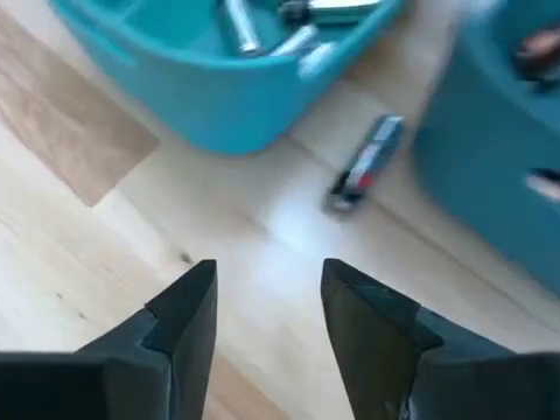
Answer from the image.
To get the teal plastic bin at (x=229, y=99) to the dark battery at (x=356, y=180), which way does it have to go in the frame: down or up? down
Looking at the teal plastic bin at (x=229, y=99), would the dark battery at (x=356, y=180) have to come closer to the camera or go farther from it to end up there? closer
To reach the dark battery at (x=356, y=180), does the teal plastic bin at (x=229, y=99) need to go left or right, judging by the image? right
Quick check: is the dark battery at (x=356, y=180) less than 3.4 cm wide? yes
